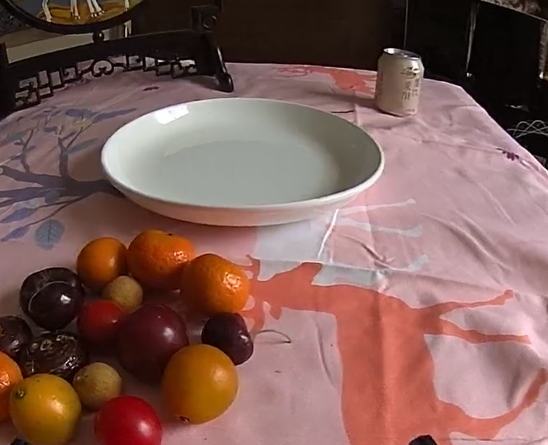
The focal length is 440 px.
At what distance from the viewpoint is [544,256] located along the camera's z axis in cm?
31.9

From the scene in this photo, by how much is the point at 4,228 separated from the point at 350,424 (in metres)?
0.326

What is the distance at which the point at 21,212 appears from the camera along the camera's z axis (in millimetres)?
359

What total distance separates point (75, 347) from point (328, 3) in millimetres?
1260

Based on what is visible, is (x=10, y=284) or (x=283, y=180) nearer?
(x=10, y=284)

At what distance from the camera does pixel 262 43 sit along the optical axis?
128.3cm

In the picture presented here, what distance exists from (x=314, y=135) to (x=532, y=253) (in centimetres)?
25.2

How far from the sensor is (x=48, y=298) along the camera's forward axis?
0.220 meters

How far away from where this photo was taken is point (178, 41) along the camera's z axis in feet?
2.178

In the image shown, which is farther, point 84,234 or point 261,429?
point 84,234

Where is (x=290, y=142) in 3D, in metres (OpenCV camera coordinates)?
(0.018, -0.087, 0.469)

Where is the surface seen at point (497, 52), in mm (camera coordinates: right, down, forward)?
(1353, -1092, 2282)

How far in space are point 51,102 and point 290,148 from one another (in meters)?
0.437

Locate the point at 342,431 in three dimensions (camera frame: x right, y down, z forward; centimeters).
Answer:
(3.6, 10.0, 19.5)

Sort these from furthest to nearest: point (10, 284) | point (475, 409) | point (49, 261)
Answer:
point (49, 261) → point (10, 284) → point (475, 409)

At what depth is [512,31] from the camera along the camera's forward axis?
219.5 centimetres

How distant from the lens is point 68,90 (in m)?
0.688

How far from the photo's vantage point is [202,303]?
237 mm

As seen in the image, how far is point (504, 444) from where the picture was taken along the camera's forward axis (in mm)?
184

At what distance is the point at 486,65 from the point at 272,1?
171.1cm

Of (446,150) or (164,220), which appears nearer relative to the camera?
(164,220)

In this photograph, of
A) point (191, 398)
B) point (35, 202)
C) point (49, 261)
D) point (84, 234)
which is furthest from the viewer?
point (35, 202)

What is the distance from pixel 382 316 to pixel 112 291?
6.55 inches
